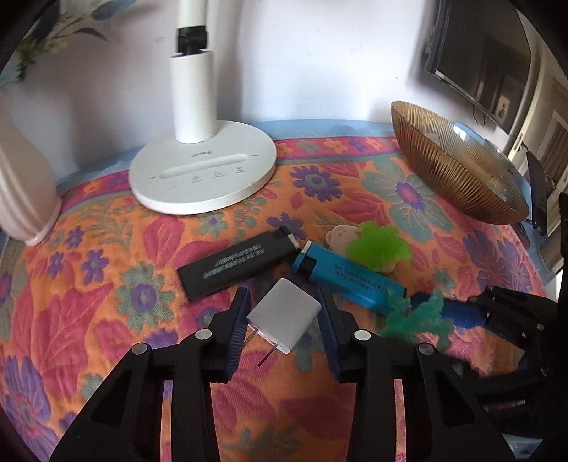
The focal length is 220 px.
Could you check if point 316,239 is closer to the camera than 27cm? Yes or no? Yes.
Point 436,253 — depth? About 17.1cm.
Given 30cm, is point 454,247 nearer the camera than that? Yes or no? Yes.
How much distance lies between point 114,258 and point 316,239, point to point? About 15.9cm.
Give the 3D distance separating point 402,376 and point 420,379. About 1.1cm.
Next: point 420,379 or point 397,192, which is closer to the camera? Point 420,379.
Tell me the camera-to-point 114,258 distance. About 13.1cm.
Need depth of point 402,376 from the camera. About 6.0cm.
